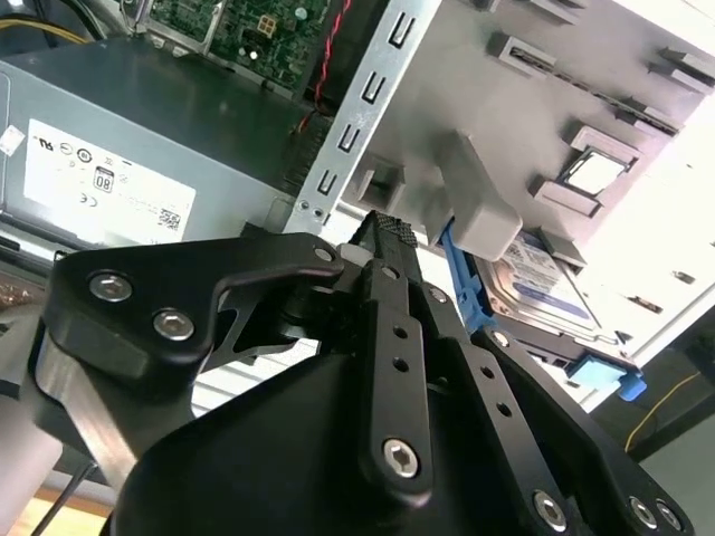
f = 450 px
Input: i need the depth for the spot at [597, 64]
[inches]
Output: 12.2 in
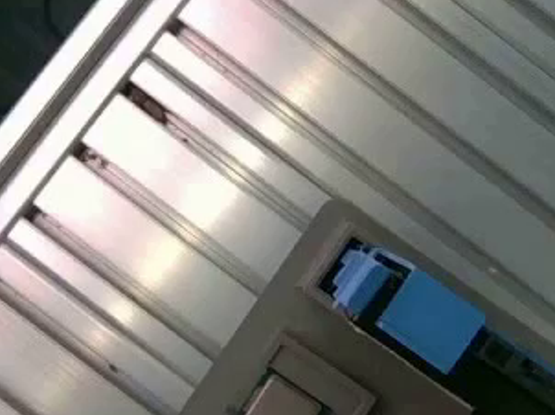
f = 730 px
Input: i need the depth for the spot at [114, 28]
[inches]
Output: 15.2 in
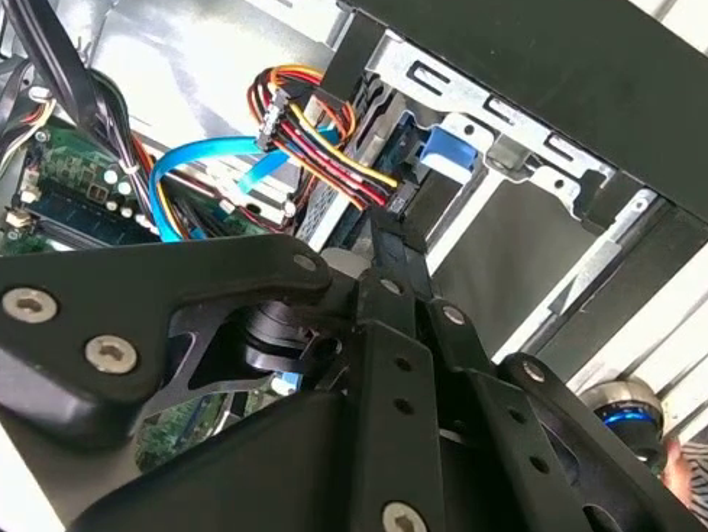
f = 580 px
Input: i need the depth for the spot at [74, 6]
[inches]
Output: 9.9 in
